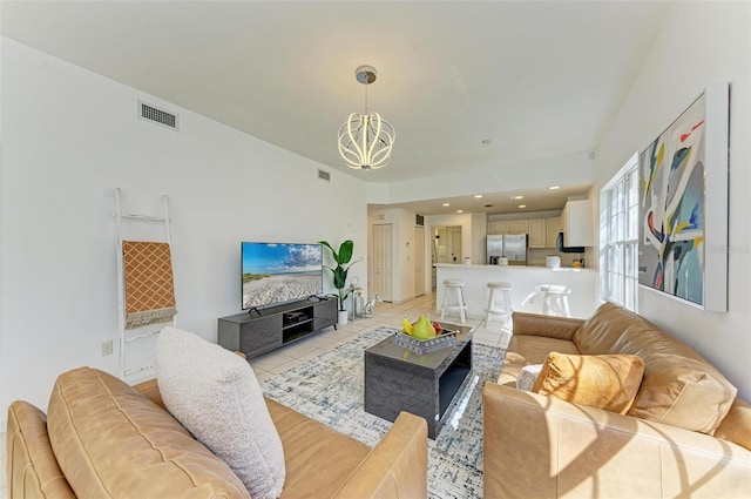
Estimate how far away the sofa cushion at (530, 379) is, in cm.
151.4
